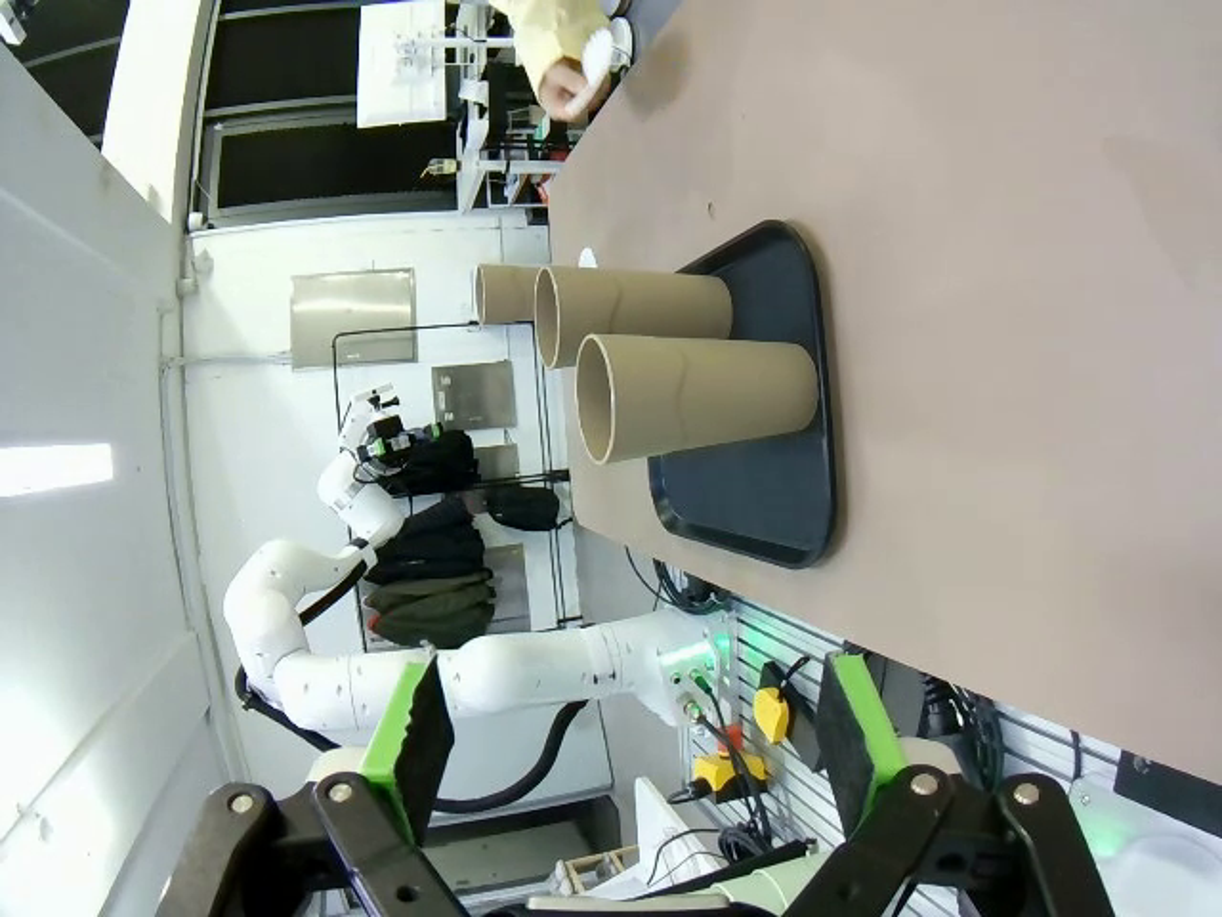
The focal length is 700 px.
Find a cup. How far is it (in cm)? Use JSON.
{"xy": [655, 396], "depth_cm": 42.8}
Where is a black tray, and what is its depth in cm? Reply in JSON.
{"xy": [757, 497], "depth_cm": 58.4}
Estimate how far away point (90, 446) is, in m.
2.390
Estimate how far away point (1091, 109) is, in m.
0.231
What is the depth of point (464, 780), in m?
4.177
